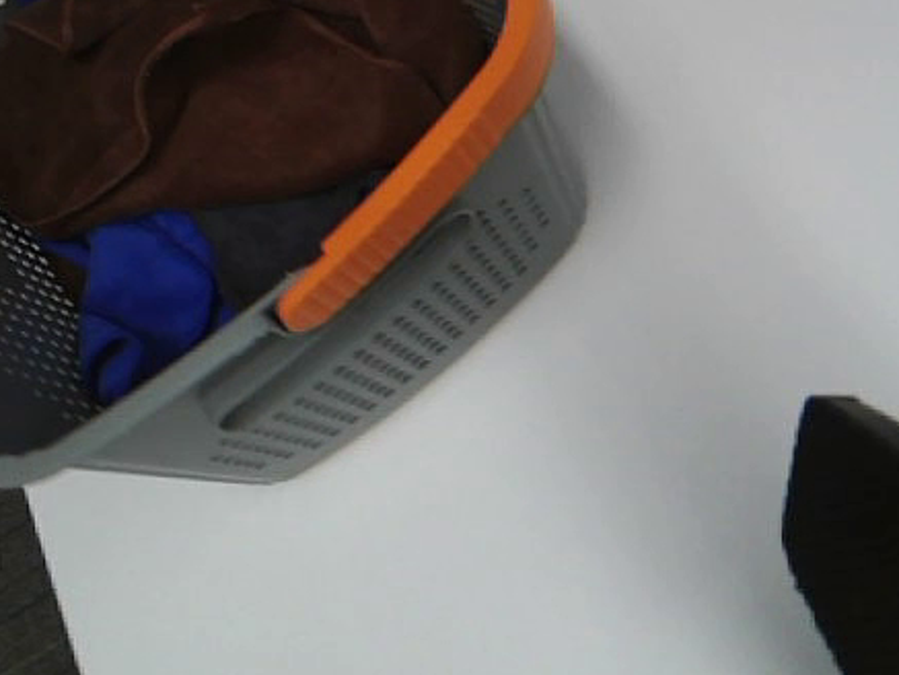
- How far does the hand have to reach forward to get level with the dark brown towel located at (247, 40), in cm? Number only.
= 40.1
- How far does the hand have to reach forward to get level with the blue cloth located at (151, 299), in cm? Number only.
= 33.7
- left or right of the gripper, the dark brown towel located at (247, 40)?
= left
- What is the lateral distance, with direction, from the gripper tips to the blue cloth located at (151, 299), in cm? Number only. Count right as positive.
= -10.5
